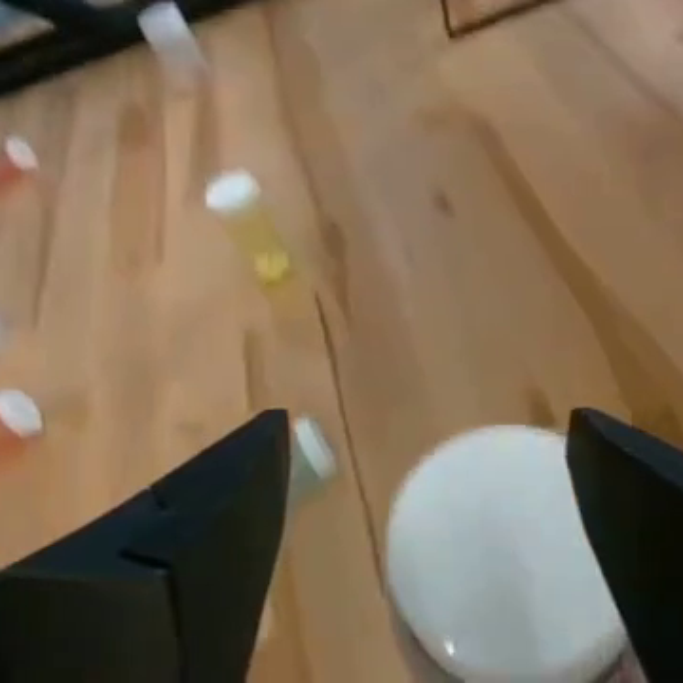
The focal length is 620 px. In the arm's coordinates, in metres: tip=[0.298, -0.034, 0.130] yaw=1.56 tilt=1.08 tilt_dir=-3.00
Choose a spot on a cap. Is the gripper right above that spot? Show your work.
Cap: pixel (503, 556)
Spot straight below the gripper: (519, 636)
Gap right in the image ≈ -0.002 m
Gap up in the image ≈ 0.027 m
Image right, in the arm's axes = (cos(yaw), sin(yaw)) = (cos(1.56), sin(1.56)) = (0.011, 1.000)
Image up, in the arm's axes = (-sin(yaw), cos(yaw)) = (-1.000, 0.011)
Move = gap right × image right + gap up × image up = -0.002 × (0.011, 1.000) + 0.027 × (-1.000, 0.011) = (-0.027, -0.002) m
Target = tip + move = (0.298, -0.034) + (-0.027, -0.002) = (0.271, -0.036) m
Length of the move = √((-0.027)² + (-0.002)²) = 0.027 m
Lined up (within 0.02 m)? 0.027 ≥ 0.02, so no
